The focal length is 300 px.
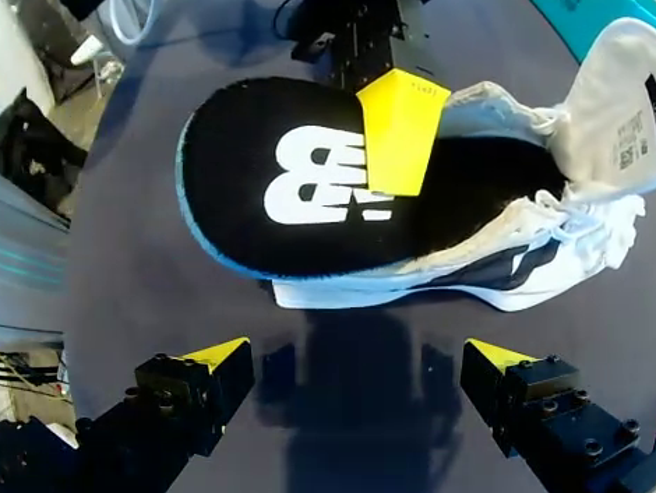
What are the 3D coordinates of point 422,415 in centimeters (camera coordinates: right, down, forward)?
(6.0, 11.5, 16.8)

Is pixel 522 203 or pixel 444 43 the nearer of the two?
pixel 522 203

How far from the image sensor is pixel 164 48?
0.967ft

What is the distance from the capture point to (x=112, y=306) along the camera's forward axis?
212 mm

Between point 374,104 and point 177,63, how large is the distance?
0.338 metres

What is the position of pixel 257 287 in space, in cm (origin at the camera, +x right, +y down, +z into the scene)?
(-5.0, 2.8, 20.2)

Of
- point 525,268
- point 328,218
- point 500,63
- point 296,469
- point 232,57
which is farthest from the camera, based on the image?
point 232,57

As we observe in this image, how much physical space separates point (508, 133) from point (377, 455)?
20.9cm

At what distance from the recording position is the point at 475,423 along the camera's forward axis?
0.525 feet

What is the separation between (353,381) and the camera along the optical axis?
0.179 metres

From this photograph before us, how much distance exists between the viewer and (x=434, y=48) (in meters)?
0.240

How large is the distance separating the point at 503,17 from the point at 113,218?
1.713 feet

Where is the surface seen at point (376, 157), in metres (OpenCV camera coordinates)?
(0.013, -0.025, 0.080)

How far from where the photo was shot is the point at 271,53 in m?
0.259

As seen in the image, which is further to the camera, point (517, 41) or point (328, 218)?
point (517, 41)

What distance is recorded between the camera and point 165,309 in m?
0.205

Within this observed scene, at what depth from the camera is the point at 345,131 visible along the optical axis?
79mm

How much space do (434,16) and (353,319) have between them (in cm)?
34.8

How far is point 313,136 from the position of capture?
0.243 feet

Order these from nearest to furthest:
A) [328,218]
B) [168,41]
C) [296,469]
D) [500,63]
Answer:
[328,218]
[296,469]
[500,63]
[168,41]

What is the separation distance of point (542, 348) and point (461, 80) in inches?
9.72

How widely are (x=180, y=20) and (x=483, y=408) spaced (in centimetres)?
54.9

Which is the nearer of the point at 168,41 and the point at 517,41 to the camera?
the point at 517,41
